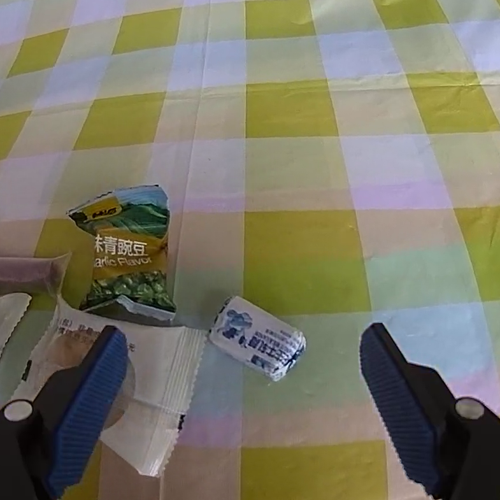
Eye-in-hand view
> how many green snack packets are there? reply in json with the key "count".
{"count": 1}
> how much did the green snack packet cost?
i can't tell its price from the photo.
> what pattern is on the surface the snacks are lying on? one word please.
checkered
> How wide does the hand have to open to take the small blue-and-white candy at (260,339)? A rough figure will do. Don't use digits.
Two centimetres
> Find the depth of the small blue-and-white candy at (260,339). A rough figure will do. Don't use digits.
Fourteen centimetres
